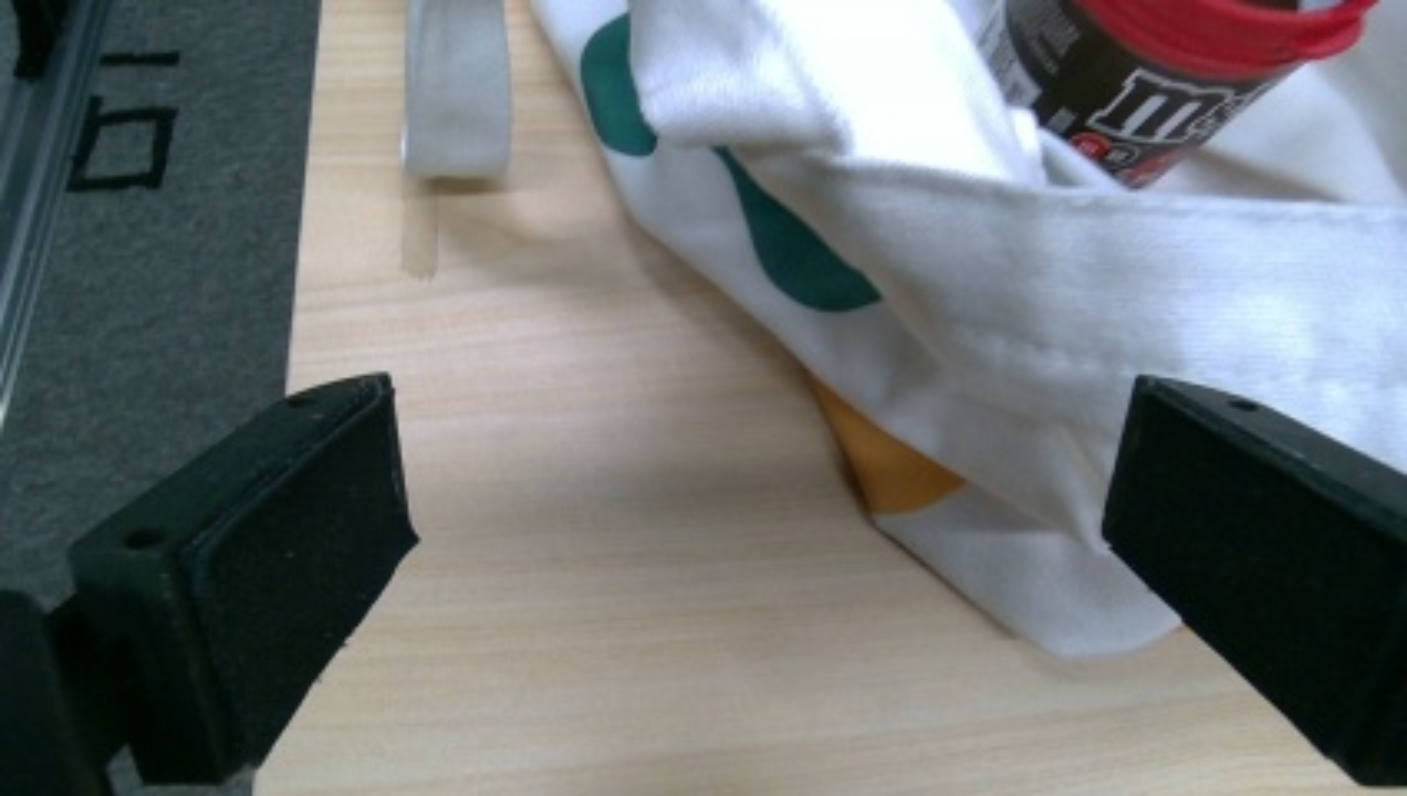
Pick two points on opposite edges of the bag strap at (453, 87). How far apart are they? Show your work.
Real span: about 2.2 cm
Opposite edges: (406, 87), (509, 87)
Span in pixels = 509 - 406 = 103 px
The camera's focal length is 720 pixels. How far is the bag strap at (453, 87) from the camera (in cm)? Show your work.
Depth = focal length * real span / span in pixels = 720 * 2.2 / 103 = 15.4 cm
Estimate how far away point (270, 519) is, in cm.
6.6
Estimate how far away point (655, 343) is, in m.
0.19
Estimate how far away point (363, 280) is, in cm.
19.1
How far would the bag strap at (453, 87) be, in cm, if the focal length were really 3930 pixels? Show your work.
Depth = focal length * real span / span in pixels = 3930 * 2.2 / 103 = 83.9 cm
